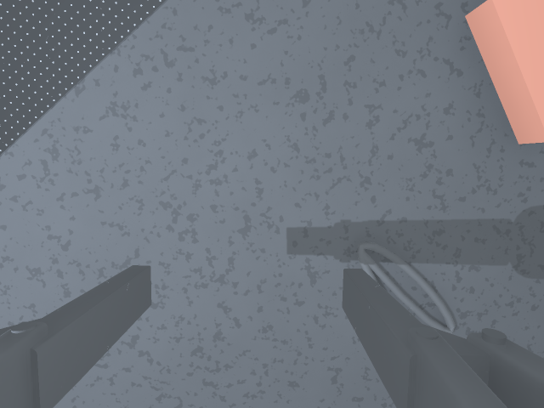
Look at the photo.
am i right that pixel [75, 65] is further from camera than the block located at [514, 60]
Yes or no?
yes
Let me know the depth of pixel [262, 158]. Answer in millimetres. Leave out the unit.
208
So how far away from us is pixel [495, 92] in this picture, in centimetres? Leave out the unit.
20.6
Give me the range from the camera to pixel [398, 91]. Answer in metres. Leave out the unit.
0.204
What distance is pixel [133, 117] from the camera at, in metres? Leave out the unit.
0.202
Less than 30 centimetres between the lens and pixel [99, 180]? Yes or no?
yes
